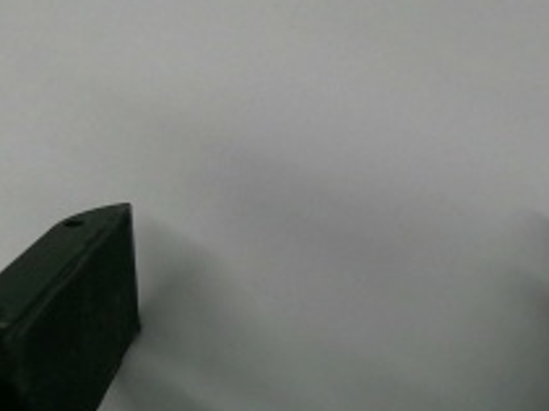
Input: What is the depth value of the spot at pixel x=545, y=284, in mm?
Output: around 106 millimetres
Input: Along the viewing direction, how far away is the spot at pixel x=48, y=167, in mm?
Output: around 122 millimetres
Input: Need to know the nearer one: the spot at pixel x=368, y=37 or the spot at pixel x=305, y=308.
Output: the spot at pixel x=305, y=308
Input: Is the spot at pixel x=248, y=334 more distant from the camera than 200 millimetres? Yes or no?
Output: no
